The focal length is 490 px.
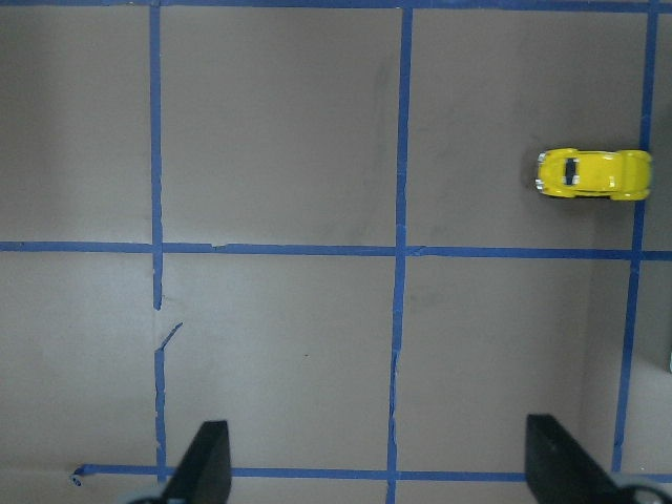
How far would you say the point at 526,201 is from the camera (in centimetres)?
48.9

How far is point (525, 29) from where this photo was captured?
470 mm

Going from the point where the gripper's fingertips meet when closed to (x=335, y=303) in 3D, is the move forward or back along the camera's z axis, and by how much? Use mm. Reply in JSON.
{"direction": "forward", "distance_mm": 342}

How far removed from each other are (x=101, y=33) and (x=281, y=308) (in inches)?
12.74

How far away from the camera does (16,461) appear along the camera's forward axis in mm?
522

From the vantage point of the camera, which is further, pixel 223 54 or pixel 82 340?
pixel 82 340

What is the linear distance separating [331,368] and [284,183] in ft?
0.649

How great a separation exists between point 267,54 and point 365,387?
1.158ft

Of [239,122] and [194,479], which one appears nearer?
[194,479]

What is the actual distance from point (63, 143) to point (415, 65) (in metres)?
0.358

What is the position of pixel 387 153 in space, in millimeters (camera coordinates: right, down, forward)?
(45, -95, 484)

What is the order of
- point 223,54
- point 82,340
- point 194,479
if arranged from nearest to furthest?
1. point 194,479
2. point 223,54
3. point 82,340

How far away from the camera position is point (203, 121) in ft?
1.578

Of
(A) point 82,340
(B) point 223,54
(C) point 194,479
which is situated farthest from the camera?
(A) point 82,340

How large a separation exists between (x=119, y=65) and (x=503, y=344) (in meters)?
0.478

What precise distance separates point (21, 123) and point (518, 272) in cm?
52.2

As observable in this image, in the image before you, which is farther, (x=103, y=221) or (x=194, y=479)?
(x=103, y=221)

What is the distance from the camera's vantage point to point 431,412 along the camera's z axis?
0.514 meters

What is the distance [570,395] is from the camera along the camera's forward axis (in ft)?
1.676

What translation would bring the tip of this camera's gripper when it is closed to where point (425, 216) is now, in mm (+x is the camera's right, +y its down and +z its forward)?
(74, -92, 331)

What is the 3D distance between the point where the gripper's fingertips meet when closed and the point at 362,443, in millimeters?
388

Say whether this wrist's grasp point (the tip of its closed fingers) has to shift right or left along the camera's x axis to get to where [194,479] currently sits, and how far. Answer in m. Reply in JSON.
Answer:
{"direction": "left", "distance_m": 0.045}

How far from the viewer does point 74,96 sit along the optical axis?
1.569ft

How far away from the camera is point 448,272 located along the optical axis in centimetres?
49.7

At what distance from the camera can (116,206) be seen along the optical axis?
0.491m

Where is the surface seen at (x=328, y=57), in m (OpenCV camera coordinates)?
(-0.014, -0.187, 0.474)

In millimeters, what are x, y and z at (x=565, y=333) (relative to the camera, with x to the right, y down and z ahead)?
(232, 88, 504)
